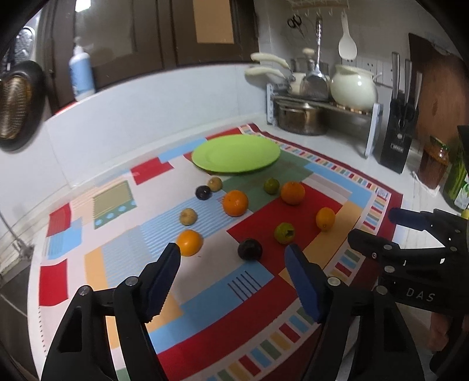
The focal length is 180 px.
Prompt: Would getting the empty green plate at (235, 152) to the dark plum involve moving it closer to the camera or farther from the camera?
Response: closer

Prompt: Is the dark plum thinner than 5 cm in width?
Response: Yes

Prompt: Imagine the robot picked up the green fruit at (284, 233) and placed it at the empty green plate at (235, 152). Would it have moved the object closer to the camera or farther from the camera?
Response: farther

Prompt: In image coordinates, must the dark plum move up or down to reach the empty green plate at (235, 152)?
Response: up

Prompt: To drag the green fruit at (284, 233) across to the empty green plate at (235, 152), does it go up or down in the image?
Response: up

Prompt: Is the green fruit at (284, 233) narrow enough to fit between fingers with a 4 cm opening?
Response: Yes

